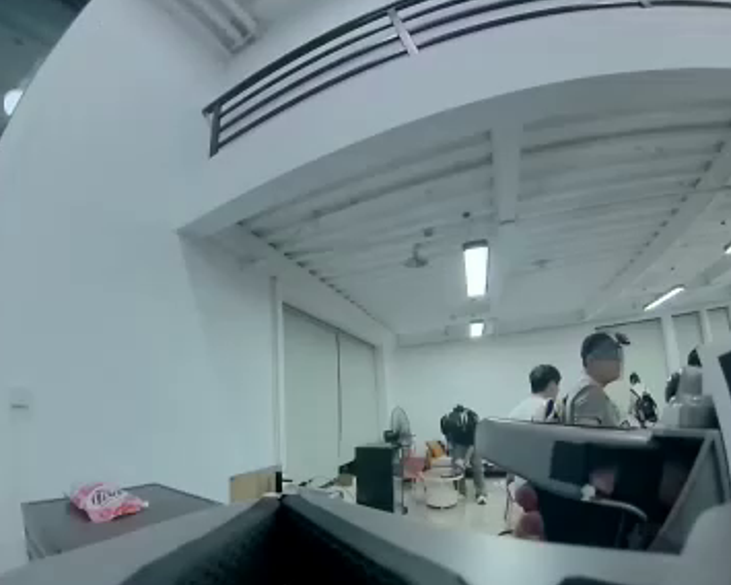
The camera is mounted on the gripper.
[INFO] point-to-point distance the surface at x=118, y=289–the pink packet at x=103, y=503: 110 centimeters
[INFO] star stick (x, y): can't see any star stick
